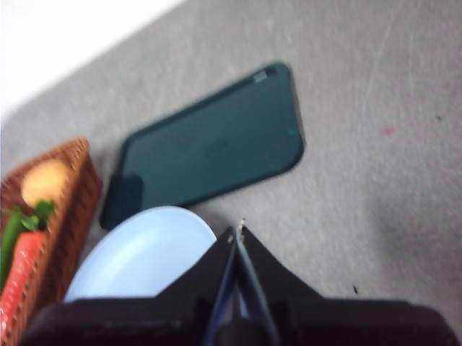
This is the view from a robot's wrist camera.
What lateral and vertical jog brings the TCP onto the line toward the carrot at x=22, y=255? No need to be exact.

left: 24 centimetres, down: 15 centimetres

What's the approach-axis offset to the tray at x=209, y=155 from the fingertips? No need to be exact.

25 centimetres

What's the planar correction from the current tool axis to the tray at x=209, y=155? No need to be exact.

left: 3 centimetres, down: 4 centimetres

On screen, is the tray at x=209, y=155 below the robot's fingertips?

no

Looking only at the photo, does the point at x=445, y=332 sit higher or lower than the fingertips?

lower

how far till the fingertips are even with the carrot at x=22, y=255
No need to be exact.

20 centimetres

